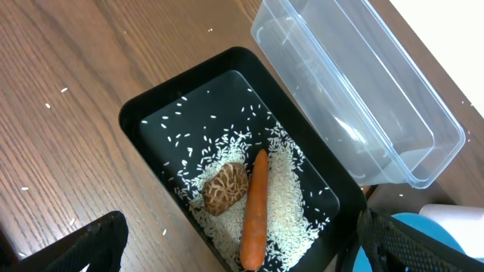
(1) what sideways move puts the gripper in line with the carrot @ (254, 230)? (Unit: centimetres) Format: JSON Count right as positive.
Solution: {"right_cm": 1.2}
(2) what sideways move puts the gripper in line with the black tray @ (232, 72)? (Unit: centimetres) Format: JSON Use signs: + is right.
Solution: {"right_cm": -1.6}
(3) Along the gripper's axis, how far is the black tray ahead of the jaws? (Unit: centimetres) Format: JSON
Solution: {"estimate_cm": 28.1}
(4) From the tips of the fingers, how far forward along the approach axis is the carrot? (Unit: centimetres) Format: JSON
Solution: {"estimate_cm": 12.4}
